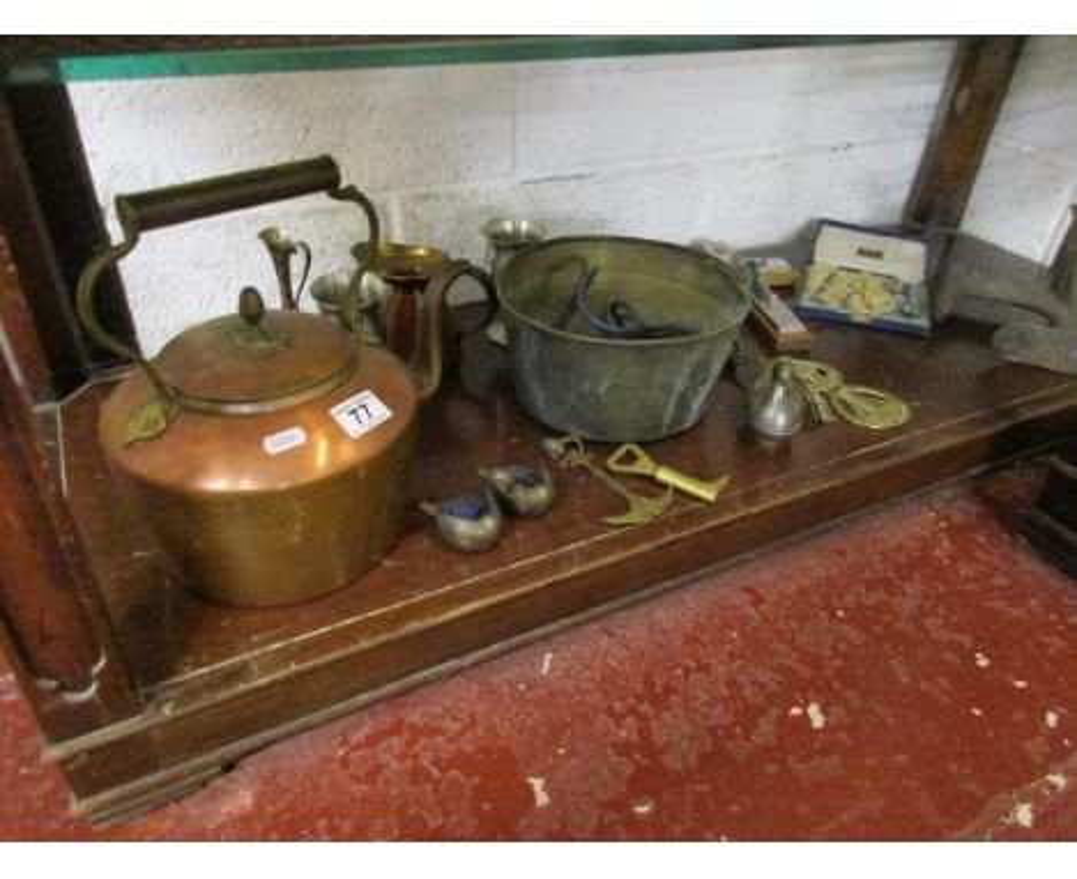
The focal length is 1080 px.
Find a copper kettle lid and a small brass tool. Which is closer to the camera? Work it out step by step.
Copper kettle lid: at (256, 360), depth: about 72.3 cm
Small brass tool: at (663, 472), depth: about 92.7 cm
Comparison: 72.3 < 92.7
Answer: copper kettle lid
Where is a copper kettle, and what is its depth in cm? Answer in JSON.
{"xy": [268, 415], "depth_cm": 70.6}
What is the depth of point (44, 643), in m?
0.658
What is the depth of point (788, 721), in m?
0.848
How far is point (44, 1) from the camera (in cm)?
59.1
